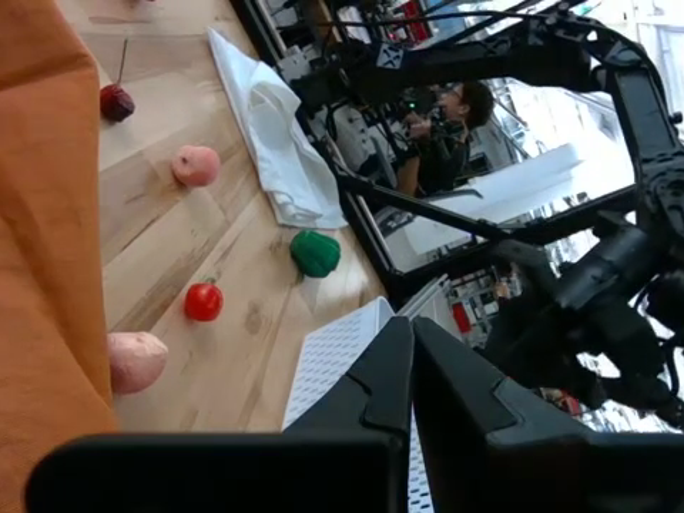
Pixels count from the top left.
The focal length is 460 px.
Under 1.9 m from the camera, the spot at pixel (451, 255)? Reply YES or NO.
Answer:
YES
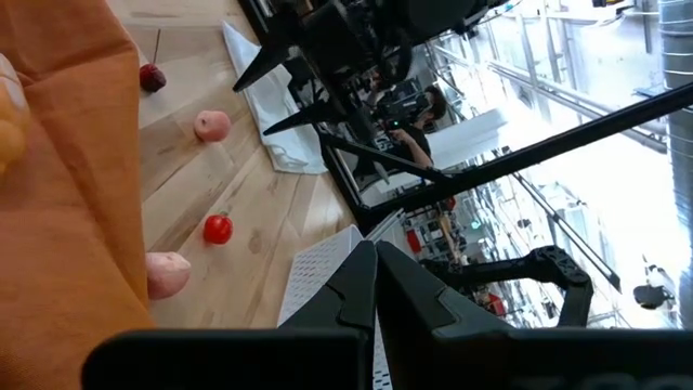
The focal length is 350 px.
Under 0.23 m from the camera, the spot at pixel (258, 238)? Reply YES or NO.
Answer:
NO
